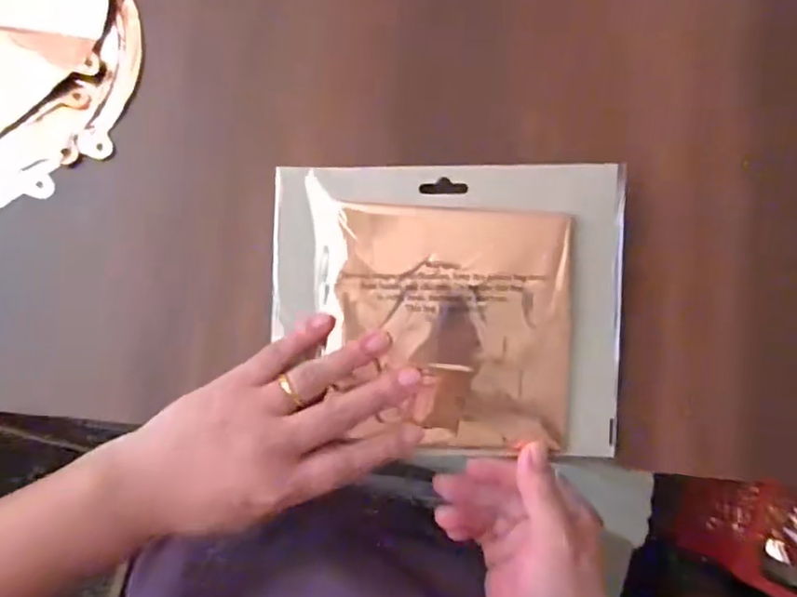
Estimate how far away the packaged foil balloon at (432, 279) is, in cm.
33.9
